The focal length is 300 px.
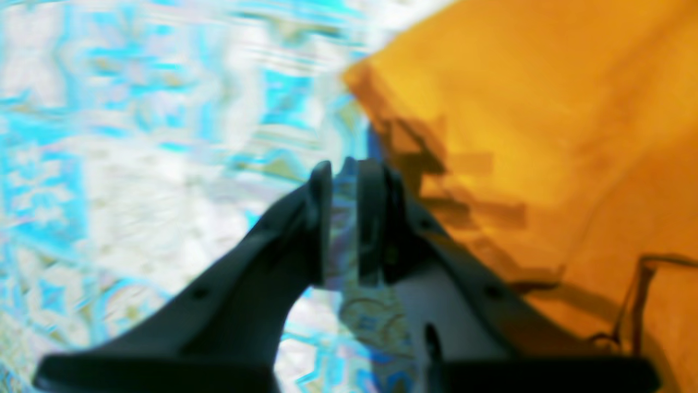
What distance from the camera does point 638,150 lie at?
0.127 meters

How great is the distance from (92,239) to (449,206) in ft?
0.779

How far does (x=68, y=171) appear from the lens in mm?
195

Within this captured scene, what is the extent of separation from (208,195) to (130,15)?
0.106m

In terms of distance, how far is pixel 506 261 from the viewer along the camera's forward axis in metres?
0.152

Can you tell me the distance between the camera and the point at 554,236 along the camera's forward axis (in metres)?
0.144

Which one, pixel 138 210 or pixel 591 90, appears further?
pixel 138 210

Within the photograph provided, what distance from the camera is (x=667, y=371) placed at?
0.488 ft

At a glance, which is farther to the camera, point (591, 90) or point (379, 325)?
point (379, 325)

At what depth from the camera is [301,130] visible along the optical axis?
15.7 centimetres

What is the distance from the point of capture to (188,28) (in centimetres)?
15.5

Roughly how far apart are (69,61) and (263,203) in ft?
0.482

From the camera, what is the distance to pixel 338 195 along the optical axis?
16.2cm

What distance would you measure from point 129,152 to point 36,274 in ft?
0.484

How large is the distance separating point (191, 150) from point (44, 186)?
0.126 metres

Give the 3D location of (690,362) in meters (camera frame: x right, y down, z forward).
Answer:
(0.170, 0.082, 0.145)

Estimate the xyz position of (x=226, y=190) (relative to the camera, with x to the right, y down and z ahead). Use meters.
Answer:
(-0.076, -0.006, 0.175)

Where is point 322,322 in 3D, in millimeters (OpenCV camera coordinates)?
(-20, 76, 184)

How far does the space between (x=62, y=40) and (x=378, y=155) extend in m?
0.201

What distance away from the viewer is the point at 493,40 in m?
0.128
